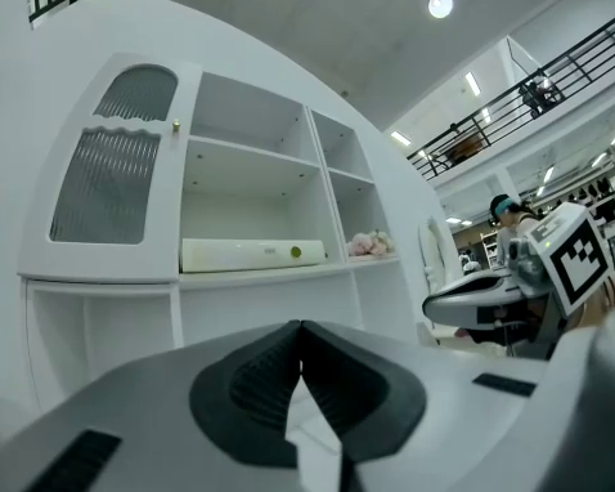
(1) What's the difference between how far point (423, 86) is and how far point (155, 210) is from the camera?
Solution: about 3397 mm
(2) Can you tell how far point (376, 231) is from the camera?
Solution: about 625 mm
(3) Point (260, 133) and point (236, 47): how much farther off is the second one?
Solution: about 164 mm
(4) Which is the more distant of the cream box located at (250, 255) and point (295, 90)?
Solution: point (295, 90)
(5) Guess how far point (236, 303) is from the lens.
Solution: about 556 mm
